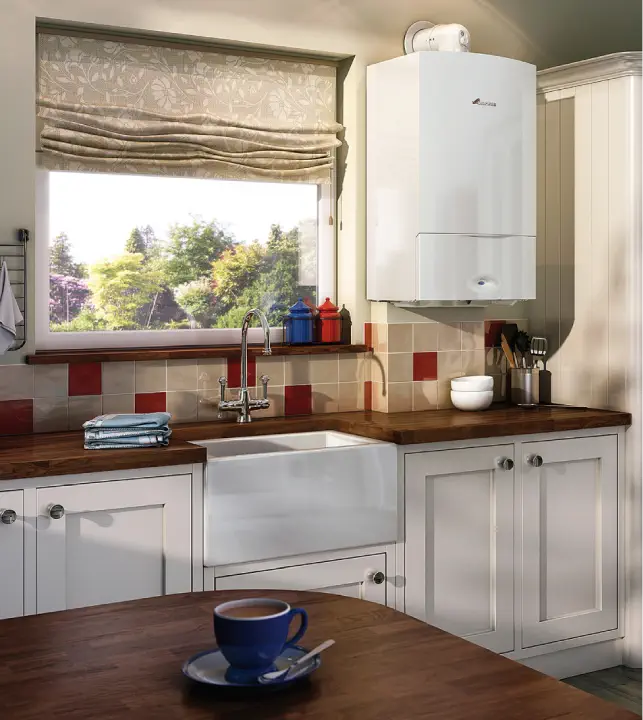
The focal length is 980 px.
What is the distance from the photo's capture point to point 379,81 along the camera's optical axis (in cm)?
370

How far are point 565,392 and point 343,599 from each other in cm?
268

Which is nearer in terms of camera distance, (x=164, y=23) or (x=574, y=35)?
(x=164, y=23)

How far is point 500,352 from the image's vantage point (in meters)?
4.17

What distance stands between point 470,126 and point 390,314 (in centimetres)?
76

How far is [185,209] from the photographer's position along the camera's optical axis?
362cm

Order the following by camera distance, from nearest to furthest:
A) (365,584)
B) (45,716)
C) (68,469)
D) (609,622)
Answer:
(45,716)
(68,469)
(365,584)
(609,622)

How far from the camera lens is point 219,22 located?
350 cm

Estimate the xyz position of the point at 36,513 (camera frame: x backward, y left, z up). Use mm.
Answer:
(-2637, 764, -411)

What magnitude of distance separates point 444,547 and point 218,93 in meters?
1.84

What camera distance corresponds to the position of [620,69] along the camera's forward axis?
3.68 meters

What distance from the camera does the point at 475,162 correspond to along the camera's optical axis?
11.8ft

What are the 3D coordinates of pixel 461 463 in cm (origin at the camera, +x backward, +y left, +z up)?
(-336, -48, -35)

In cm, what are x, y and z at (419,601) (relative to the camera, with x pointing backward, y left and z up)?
(-327, -33, -80)

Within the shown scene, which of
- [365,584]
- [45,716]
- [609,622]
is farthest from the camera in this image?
[609,622]

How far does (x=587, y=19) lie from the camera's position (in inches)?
169

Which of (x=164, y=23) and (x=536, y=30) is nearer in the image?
(x=164, y=23)

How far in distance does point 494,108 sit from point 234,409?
1.46 m

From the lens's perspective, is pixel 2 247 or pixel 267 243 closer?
pixel 2 247

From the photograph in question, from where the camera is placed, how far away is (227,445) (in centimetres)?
333

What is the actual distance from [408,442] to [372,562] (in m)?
0.40

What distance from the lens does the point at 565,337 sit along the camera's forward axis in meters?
4.02

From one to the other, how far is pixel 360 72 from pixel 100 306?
134 centimetres
